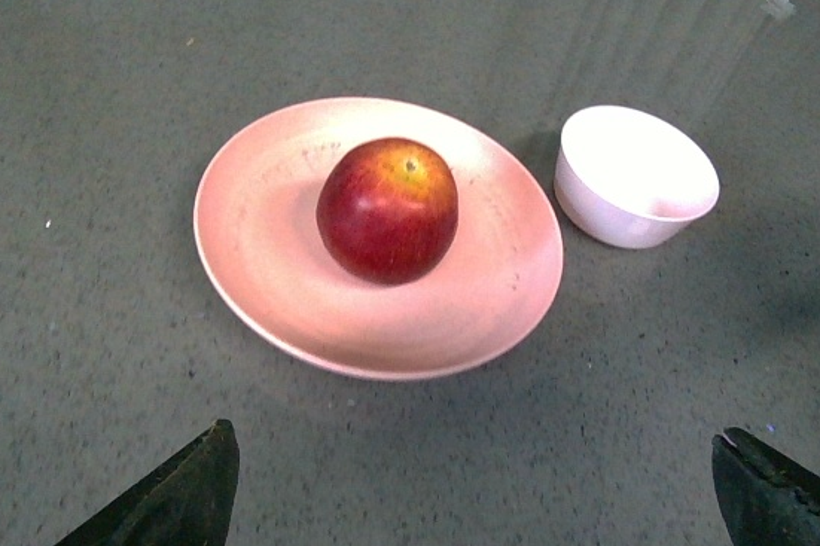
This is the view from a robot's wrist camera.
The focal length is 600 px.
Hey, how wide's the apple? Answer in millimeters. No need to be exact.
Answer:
around 78 millimetres
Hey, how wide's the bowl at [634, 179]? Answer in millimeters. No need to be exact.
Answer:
around 113 millimetres
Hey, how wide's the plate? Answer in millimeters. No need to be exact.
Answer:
around 218 millimetres
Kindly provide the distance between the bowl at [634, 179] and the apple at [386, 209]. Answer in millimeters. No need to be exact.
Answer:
around 252 millimetres
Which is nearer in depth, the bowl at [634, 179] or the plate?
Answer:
the plate
